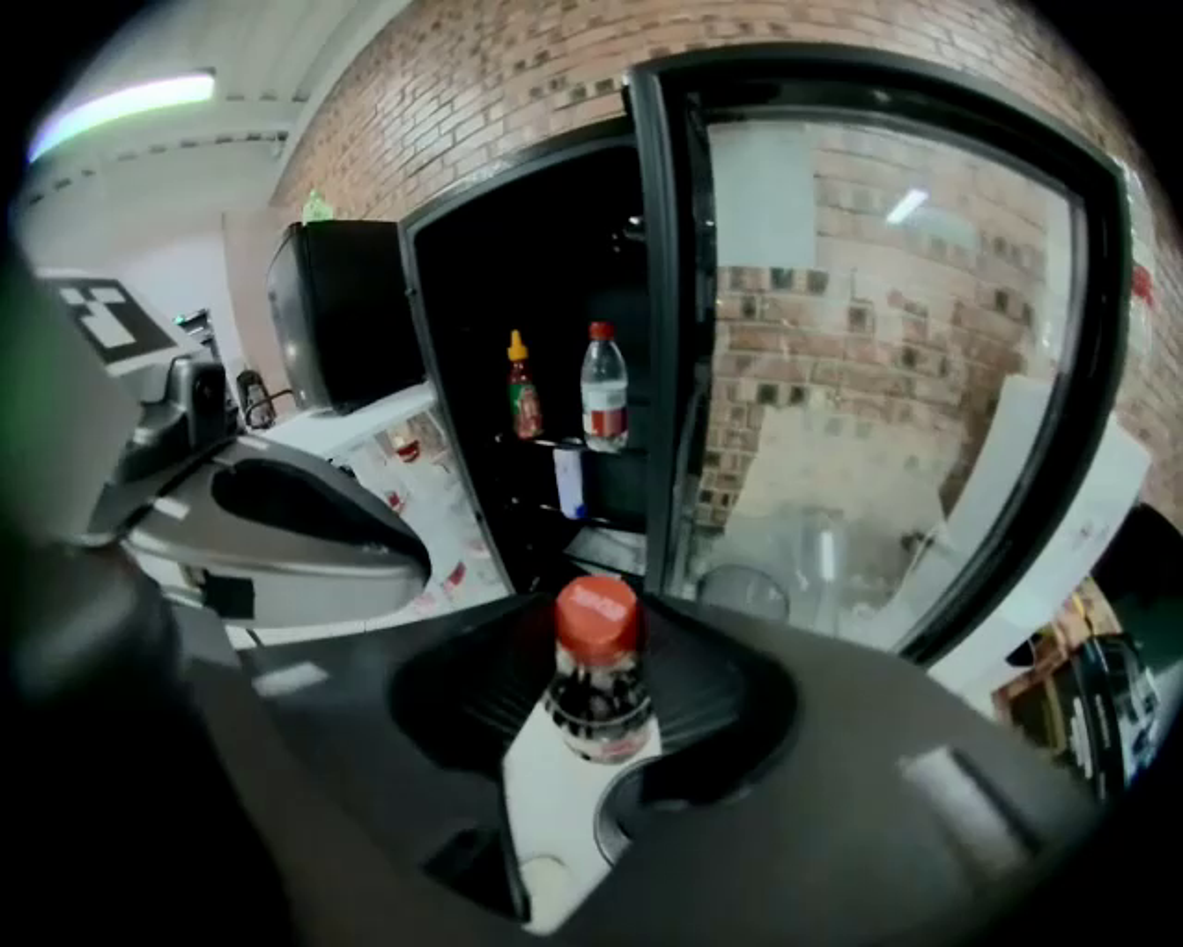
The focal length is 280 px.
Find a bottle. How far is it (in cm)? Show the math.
Location: (605, 376)
Endpoints: (601, 322), (605, 450)
Span in pixels = sqrt((605 - 601)^2 + (450 - 322)^2) = 128 px
Real span: about 17.4 cm
Depth = focal length * real span / span in pixels = 280 * 17.4 / 128 = 38.1 cm
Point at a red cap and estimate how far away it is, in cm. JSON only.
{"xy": [597, 607], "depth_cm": 9.1}
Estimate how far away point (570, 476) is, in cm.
45.9
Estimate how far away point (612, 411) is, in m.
0.373
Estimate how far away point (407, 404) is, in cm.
55.4
